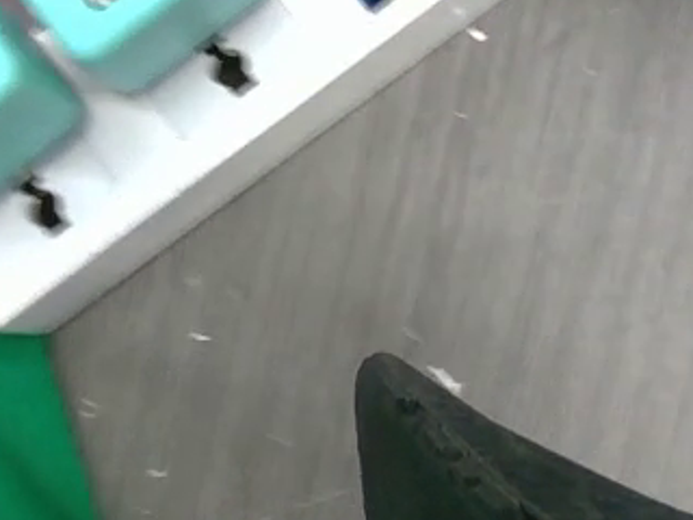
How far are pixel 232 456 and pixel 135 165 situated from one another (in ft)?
0.243

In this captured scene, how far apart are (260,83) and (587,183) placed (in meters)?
0.076

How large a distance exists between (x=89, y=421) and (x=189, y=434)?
2.6 centimetres

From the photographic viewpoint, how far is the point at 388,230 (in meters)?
0.221

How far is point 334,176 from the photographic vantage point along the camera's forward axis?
0.731 feet

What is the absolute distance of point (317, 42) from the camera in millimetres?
192

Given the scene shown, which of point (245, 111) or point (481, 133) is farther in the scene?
point (481, 133)

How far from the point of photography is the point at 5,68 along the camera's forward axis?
147mm

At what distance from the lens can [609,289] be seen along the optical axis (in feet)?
0.708

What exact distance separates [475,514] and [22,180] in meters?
0.133

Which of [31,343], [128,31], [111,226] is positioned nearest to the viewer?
[128,31]

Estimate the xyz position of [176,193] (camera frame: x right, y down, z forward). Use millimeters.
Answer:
(-36, -14, 192)

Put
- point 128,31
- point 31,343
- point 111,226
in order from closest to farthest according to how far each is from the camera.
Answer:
point 128,31 < point 111,226 < point 31,343

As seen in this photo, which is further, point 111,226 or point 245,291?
point 245,291

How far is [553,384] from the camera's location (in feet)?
0.707

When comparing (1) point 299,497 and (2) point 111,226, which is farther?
(1) point 299,497

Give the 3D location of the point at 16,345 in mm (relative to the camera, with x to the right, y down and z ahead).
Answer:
(-78, 20, 211)

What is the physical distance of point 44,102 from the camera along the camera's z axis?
6.36 inches

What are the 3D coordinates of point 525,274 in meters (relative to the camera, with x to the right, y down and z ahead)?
(0.038, 0.003, 0.218)

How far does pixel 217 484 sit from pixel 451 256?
0.076 metres

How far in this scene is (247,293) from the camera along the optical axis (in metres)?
0.223

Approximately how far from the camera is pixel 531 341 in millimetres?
217

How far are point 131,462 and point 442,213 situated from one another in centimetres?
9.5
